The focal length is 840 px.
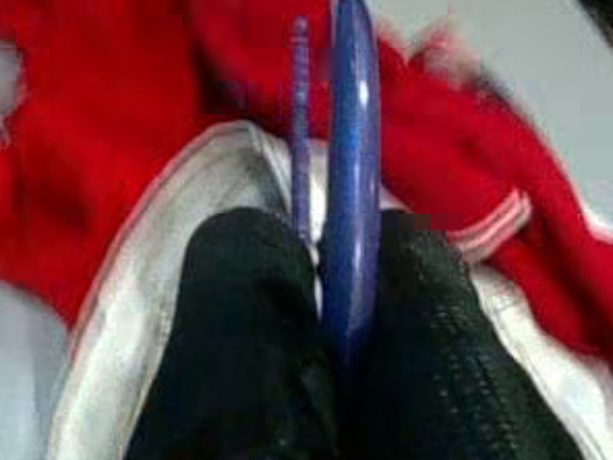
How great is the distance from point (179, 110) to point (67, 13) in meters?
0.069

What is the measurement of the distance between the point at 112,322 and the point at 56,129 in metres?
0.088

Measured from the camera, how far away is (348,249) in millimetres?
76

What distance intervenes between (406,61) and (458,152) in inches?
2.56

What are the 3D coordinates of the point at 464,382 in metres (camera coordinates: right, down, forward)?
(0.012, 0.012, 0.066)

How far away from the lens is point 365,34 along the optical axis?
0.284 feet

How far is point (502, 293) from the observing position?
369 mm

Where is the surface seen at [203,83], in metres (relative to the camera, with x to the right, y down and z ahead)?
(-0.048, -0.069, 0.388)

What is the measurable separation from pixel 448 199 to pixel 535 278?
6.6 cm

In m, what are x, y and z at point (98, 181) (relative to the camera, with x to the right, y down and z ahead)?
(-0.082, -0.019, 0.324)

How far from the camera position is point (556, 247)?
38.5 centimetres

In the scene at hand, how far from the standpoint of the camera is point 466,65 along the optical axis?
0.458 metres

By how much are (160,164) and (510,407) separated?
0.298 meters

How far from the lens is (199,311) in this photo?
72 millimetres

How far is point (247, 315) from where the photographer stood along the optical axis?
0.069 metres

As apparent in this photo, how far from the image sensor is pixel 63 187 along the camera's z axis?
0.324m

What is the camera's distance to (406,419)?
0.216 feet

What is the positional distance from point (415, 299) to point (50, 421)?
246 mm
